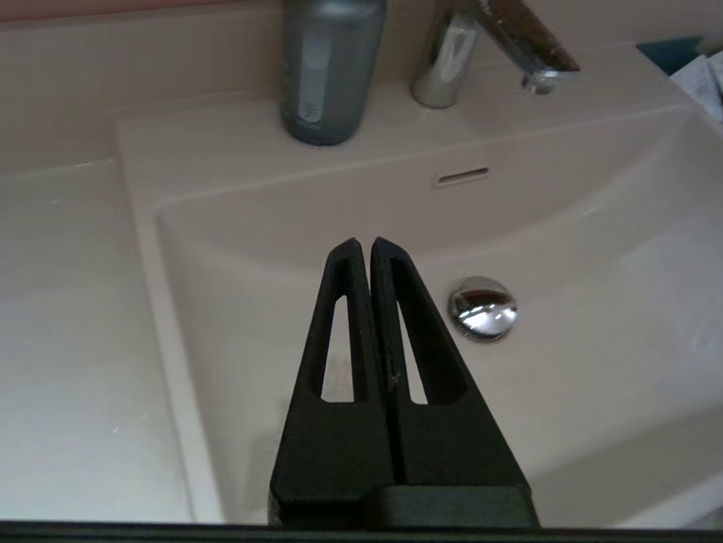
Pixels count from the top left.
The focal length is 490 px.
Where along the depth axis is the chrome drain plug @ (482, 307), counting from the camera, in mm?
492 millimetres
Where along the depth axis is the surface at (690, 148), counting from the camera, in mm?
546 millimetres
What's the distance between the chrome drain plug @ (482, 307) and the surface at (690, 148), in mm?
292 millimetres
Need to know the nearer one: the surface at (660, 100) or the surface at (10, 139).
The surface at (10, 139)
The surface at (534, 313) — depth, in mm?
504 millimetres
